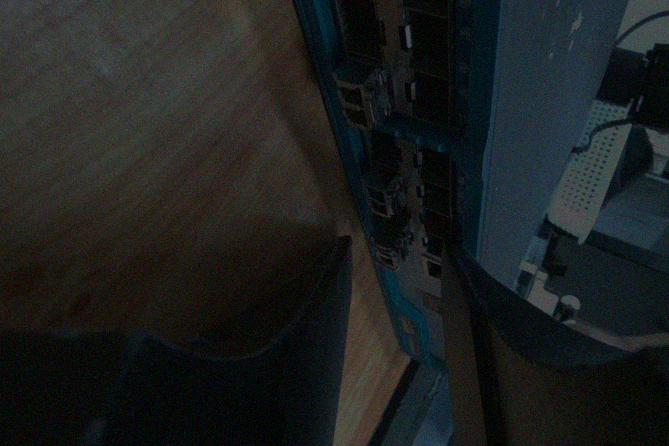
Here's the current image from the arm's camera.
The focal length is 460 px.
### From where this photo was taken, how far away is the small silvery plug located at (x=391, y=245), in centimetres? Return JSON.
{"value_cm": 14.8}

